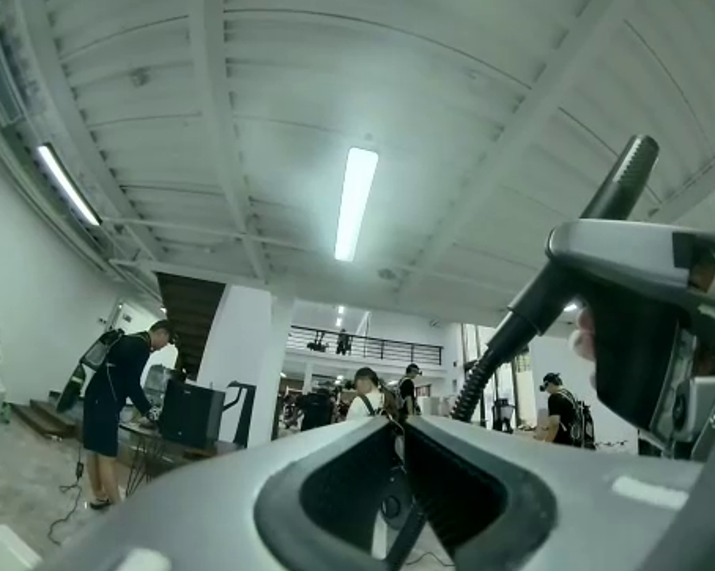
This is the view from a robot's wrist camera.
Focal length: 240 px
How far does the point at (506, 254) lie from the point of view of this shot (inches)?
89.4
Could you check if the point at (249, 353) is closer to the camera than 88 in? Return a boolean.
False
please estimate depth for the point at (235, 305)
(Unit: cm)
334.5
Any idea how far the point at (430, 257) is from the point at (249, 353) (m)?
3.115
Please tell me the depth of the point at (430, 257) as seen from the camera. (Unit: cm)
232.6
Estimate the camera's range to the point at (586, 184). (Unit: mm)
1321
